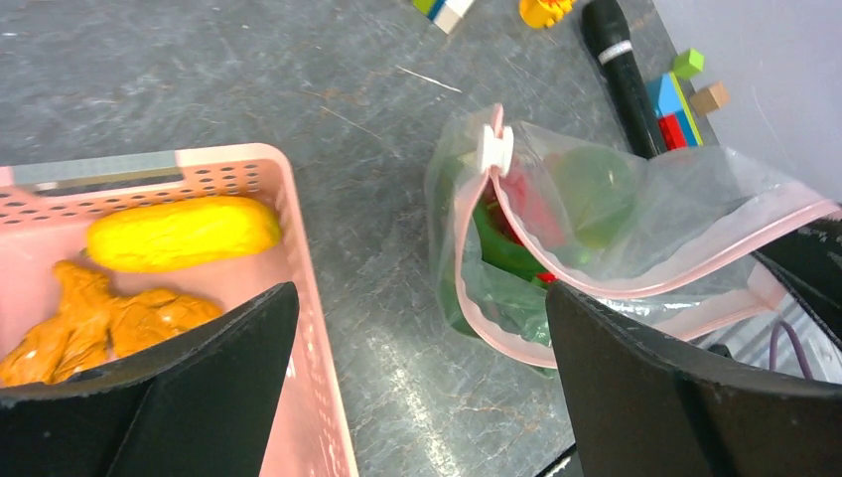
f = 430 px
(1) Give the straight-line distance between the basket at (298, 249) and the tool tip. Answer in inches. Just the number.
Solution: 6.2
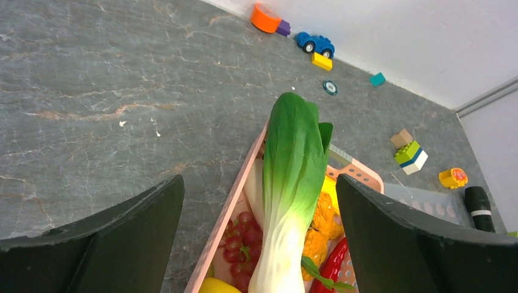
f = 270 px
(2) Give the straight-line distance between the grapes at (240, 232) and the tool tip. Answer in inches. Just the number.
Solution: 7.8
